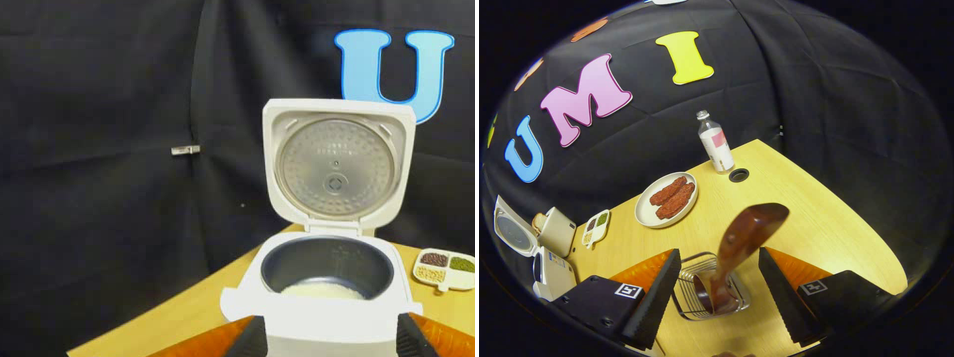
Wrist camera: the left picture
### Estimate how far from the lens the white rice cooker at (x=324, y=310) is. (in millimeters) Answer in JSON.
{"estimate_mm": 271}

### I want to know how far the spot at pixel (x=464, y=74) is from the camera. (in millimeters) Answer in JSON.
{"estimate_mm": 541}

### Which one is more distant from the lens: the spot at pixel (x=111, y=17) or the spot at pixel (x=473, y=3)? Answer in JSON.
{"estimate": "spot at pixel (x=111, y=17)"}

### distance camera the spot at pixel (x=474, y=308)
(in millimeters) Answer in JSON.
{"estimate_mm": 397}

